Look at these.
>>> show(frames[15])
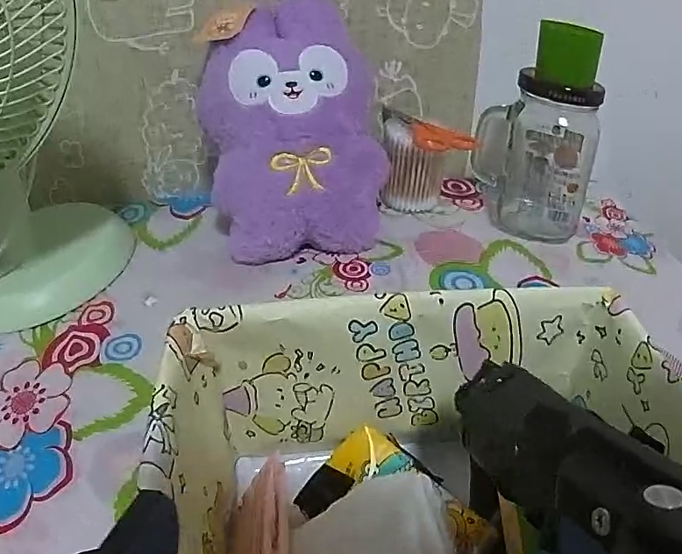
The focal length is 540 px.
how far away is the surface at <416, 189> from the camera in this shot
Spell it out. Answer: four hundred seventy-three millimetres
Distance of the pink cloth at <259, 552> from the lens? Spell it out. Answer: one hundred seventy-five millimetres
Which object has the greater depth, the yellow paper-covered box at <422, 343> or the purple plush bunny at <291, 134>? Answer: the purple plush bunny
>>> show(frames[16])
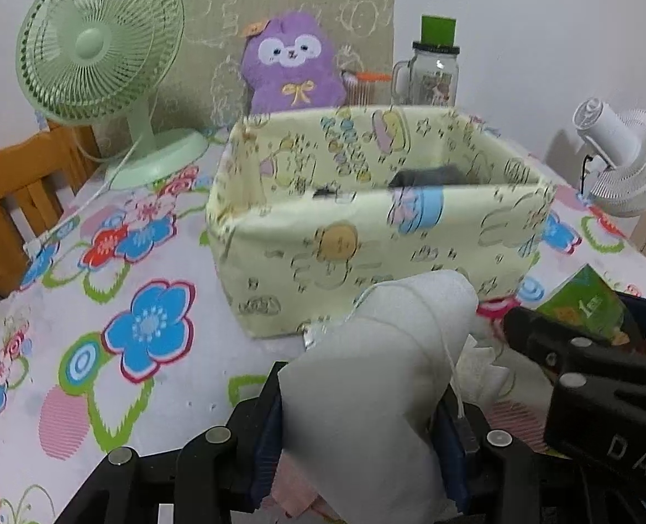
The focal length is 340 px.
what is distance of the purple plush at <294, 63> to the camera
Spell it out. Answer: four hundred nineteen millimetres
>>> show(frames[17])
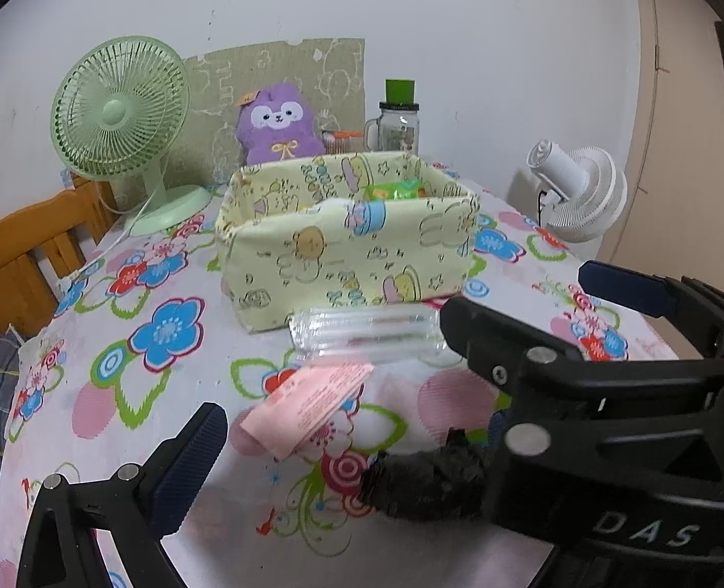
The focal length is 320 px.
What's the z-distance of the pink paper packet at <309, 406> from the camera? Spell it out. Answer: one hundred eighty-six millimetres
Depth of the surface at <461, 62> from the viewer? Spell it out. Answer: five hundred sixty-two millimetres
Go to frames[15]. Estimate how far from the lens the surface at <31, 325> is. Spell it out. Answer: three hundred fifty-three millimetres
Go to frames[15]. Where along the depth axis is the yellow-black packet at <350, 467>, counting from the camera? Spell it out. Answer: two hundred eight millimetres
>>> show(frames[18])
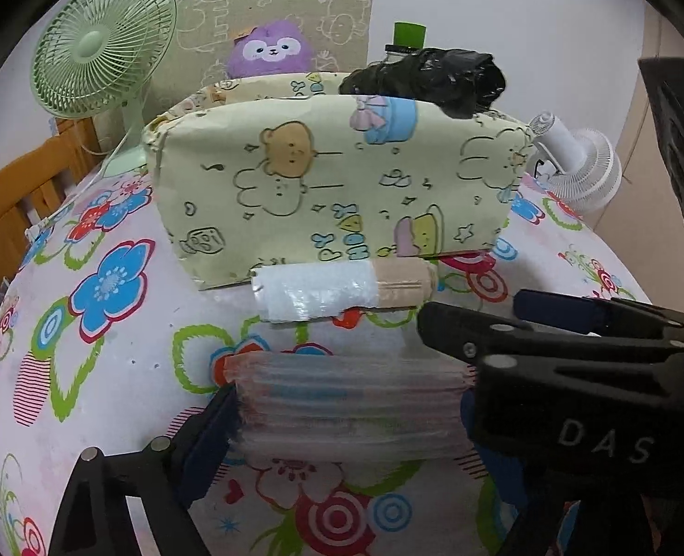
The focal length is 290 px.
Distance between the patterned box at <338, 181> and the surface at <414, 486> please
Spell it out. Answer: one hundred thirty millimetres
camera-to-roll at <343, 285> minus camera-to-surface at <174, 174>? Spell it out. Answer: forty-three millimetres
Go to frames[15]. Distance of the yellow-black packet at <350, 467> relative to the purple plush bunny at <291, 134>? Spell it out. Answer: two hundred fifty-five millimetres
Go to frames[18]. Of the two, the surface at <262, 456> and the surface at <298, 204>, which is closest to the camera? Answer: the surface at <262, 456>
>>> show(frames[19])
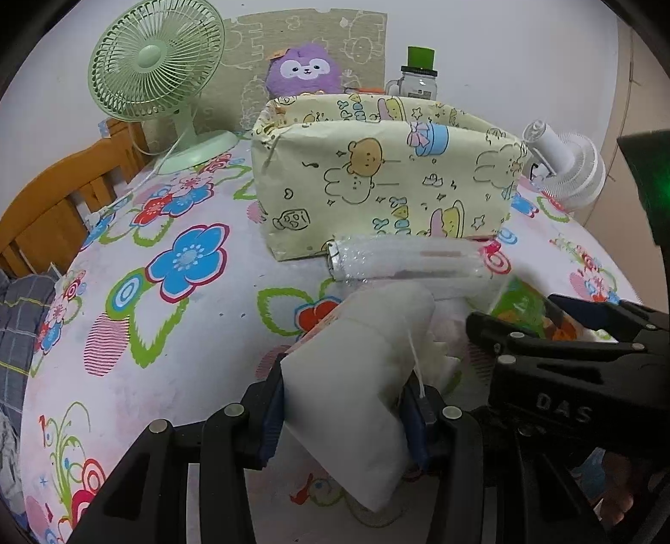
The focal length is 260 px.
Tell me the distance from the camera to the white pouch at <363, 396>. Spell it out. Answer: eighty-two millimetres
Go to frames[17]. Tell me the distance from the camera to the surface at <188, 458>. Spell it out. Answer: seventy-four millimetres
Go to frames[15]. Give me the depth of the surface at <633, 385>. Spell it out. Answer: one hundred ninety-eight millimetres
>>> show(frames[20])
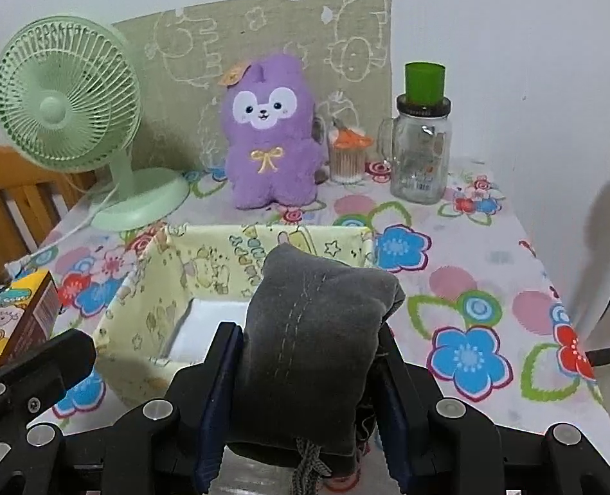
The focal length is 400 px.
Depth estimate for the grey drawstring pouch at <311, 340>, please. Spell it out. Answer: ninety-six millimetres
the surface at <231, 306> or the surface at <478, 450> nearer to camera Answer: the surface at <478, 450>
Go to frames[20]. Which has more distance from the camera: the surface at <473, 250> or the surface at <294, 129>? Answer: the surface at <294, 129>
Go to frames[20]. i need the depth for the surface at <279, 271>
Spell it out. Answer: one hundred ten millimetres
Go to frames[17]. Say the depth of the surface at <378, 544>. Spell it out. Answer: one hundred twenty-seven millimetres
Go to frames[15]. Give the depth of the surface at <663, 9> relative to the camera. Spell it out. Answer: four hundred sixty-eight millimetres
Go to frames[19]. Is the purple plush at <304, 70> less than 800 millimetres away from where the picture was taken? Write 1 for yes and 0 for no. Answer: 1
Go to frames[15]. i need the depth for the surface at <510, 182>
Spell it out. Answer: four hundred thirty-two millimetres
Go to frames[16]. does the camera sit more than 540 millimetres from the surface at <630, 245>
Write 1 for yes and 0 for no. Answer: 0
